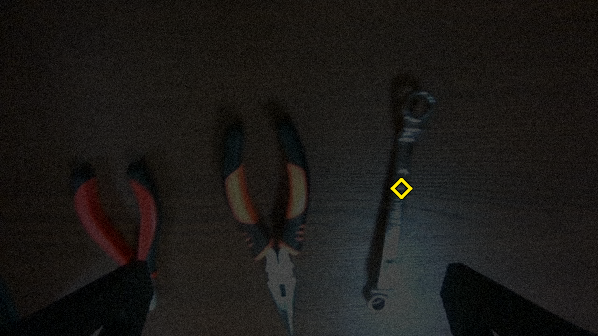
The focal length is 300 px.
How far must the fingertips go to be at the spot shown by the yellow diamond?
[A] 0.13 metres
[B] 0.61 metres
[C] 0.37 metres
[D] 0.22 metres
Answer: A
